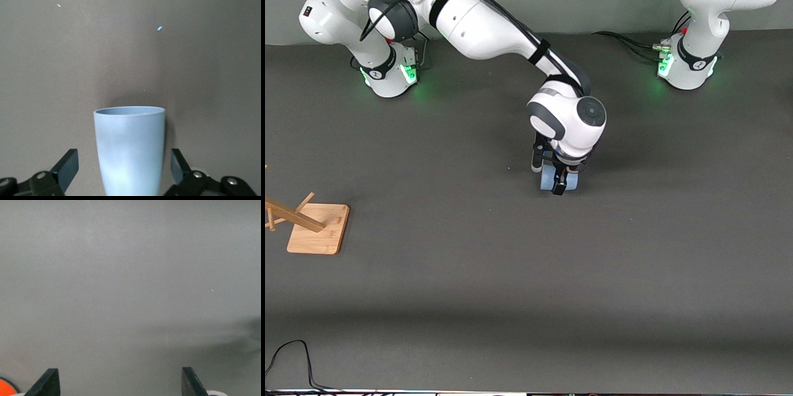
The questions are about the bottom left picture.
the point at (131, 359) depth (from camera): 63.2 cm
the point at (19, 317) ↔ the point at (27, 348) distance: 9.4 cm
the point at (27, 348) distance from lens: 62.9 cm
